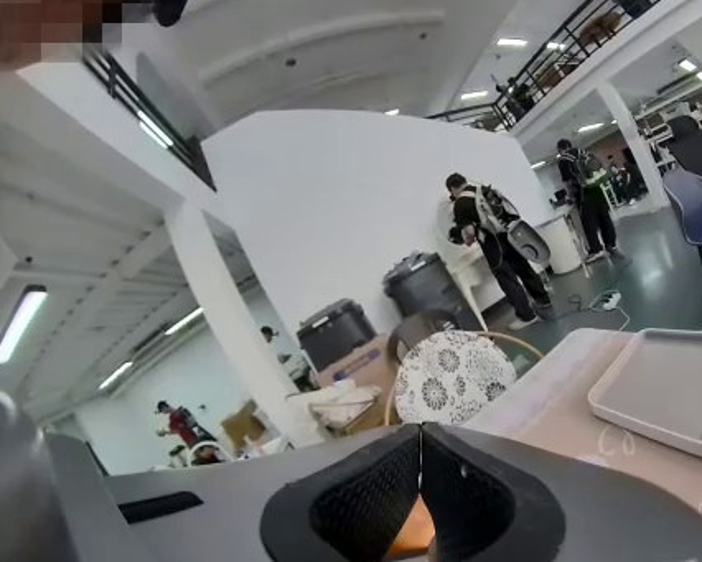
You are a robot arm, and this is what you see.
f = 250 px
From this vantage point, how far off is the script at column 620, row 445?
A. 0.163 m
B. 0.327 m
A. 0.163 m
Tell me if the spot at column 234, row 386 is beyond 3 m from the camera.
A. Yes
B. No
A. Yes
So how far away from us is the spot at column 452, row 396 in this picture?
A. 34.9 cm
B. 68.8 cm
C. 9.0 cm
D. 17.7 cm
B. 68.8 cm
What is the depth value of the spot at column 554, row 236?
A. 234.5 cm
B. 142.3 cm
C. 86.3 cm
A. 234.5 cm
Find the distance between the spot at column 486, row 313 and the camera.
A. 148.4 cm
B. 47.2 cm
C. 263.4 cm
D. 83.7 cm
C. 263.4 cm
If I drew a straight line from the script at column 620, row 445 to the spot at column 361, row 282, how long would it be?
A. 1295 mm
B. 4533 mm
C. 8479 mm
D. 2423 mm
D. 2423 mm
